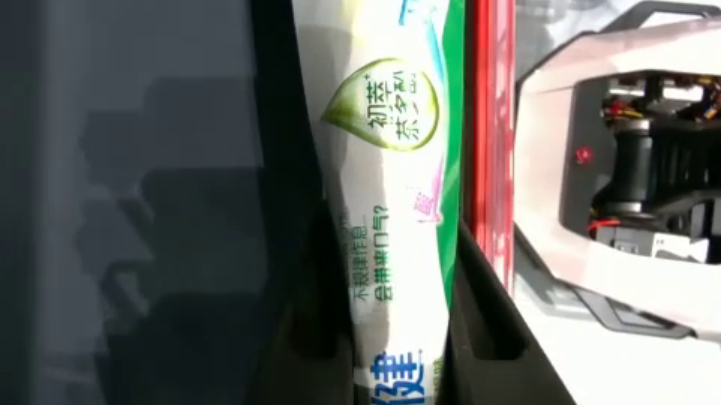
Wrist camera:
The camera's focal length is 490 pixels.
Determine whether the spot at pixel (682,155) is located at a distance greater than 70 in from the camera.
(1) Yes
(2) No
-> 2
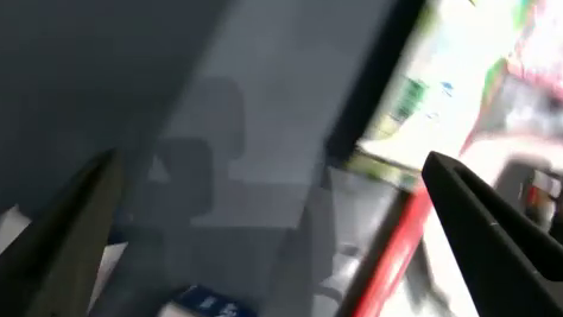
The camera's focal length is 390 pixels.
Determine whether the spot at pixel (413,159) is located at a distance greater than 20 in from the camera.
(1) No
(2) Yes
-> 1
